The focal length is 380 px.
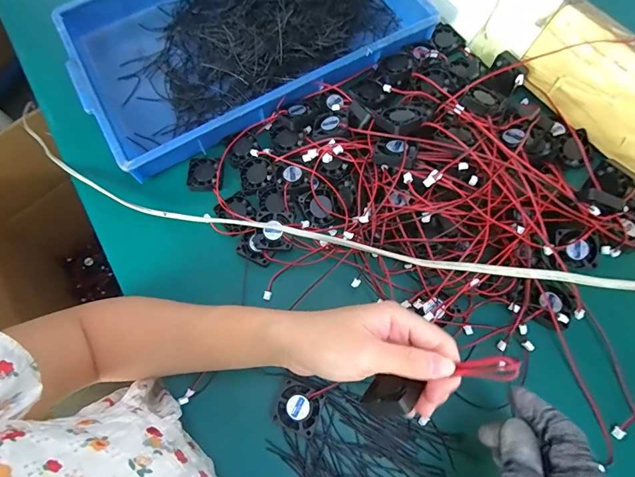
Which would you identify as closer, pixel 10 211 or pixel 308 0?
pixel 308 0

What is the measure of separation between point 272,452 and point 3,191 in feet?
2.719

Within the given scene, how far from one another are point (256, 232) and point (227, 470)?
224 mm

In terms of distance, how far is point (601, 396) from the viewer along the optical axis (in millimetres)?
371

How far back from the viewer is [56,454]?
0.199 meters

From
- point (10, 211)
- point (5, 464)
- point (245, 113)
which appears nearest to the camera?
point (5, 464)

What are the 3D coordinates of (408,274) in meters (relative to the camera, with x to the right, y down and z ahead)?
(0.095, 0.038, 0.415)

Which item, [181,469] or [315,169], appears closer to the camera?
[181,469]

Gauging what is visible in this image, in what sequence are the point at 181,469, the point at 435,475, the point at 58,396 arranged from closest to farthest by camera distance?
the point at 181,469, the point at 58,396, the point at 435,475

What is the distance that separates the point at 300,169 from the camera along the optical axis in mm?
428

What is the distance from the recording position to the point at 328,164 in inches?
16.29

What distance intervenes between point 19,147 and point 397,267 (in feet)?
2.553

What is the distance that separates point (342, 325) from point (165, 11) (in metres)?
0.537

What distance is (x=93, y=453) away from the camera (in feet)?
0.697

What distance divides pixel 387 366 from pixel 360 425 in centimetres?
14.0

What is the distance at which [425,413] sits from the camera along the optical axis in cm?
25.4

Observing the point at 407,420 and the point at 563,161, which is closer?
the point at 407,420

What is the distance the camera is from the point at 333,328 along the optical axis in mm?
264

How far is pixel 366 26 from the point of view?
52.1 cm

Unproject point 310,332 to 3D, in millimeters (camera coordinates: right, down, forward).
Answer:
(-6, 65, 268)

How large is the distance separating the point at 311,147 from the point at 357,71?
0.415ft

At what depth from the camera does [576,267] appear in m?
0.407

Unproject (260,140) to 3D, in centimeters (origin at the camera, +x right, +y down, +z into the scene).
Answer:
(-7.1, -12.0, 46.7)
